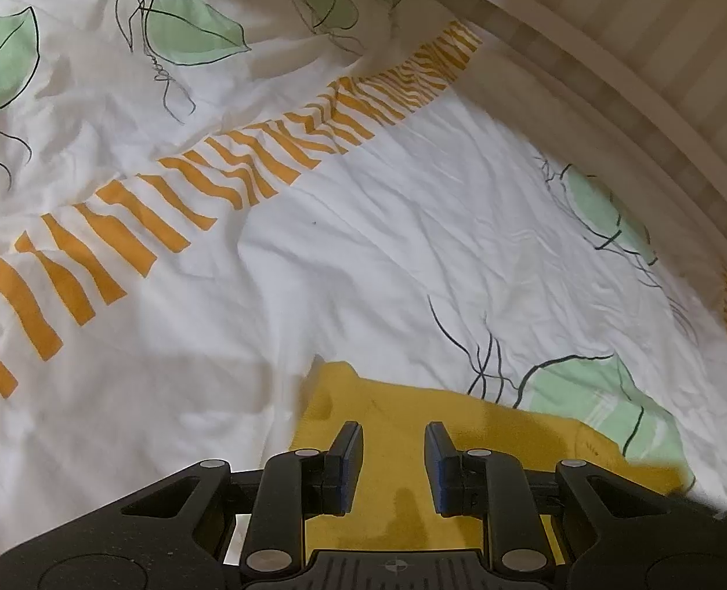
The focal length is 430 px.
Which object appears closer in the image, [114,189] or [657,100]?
[114,189]

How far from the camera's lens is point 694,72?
697 mm

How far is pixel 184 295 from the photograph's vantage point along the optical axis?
0.244 meters

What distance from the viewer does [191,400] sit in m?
0.211

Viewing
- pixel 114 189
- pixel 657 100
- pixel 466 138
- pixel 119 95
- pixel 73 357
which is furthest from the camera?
pixel 657 100

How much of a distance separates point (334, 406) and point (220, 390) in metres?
0.064

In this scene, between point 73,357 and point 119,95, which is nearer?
point 73,357

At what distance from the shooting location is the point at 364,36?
600 millimetres

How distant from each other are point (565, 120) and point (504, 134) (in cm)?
23.4

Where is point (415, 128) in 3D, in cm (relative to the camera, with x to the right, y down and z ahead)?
(6.4, -21.5, 52.5)

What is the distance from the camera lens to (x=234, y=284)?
10.38 inches

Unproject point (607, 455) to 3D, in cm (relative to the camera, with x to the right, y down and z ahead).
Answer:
(21.3, 13.7, 31.6)

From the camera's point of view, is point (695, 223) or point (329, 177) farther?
point (695, 223)

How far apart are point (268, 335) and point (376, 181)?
220 millimetres

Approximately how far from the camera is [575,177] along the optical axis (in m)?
0.696

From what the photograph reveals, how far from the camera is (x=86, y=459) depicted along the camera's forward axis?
168 millimetres

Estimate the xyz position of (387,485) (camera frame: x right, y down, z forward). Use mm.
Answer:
(13, 107, 225)

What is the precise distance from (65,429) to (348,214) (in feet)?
0.889

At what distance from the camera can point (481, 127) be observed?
2.053 feet

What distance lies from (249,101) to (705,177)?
1.000 meters

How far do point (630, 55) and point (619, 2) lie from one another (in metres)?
0.138

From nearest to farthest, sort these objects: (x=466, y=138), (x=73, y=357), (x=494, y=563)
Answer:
(x=494, y=563)
(x=73, y=357)
(x=466, y=138)

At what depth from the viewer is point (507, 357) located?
34.7cm
